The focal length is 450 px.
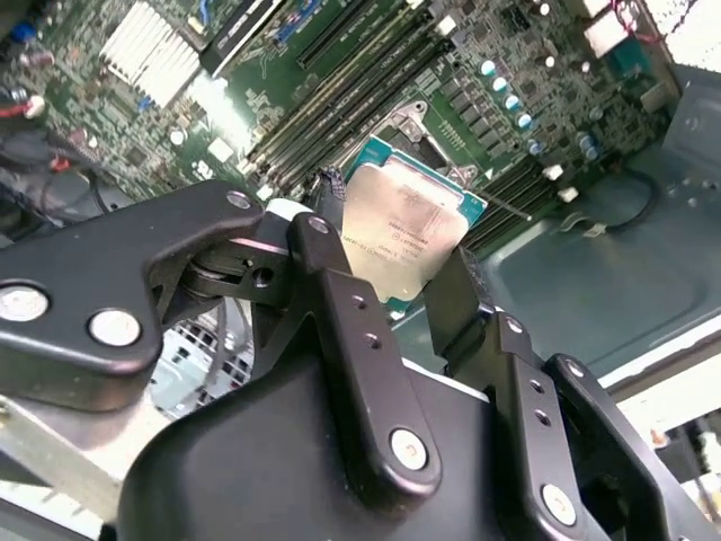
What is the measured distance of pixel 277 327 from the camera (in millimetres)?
105

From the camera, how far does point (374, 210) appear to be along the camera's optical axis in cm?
14.6

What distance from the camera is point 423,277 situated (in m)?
0.160

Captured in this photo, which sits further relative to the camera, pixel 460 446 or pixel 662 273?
pixel 662 273

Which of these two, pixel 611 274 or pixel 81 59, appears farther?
pixel 81 59

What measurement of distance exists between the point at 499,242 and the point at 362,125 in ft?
0.435

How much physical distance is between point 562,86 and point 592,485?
0.249 m

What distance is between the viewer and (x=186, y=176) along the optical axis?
30.7 centimetres

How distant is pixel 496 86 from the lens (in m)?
0.267

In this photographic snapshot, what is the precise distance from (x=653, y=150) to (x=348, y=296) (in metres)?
0.286

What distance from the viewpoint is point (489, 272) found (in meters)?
0.327

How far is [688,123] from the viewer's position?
220 mm

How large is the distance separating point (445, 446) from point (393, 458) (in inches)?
0.81

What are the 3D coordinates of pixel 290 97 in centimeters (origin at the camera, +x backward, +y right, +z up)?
(-28.0, -4.3, 10.6)

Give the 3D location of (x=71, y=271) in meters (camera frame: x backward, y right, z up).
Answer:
(-0.066, -0.043, -0.001)

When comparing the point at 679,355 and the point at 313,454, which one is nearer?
the point at 313,454

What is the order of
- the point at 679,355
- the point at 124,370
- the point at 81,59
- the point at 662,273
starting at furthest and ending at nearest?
the point at 81,59 → the point at 662,273 → the point at 679,355 → the point at 124,370

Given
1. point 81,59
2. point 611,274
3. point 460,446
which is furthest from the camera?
point 81,59

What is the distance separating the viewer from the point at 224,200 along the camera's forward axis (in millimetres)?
104

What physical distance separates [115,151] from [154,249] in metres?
0.264

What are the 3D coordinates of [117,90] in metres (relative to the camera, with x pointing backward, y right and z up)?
(-0.278, -0.152, 0.111)

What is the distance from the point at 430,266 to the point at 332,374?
0.089 meters

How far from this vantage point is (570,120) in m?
0.285
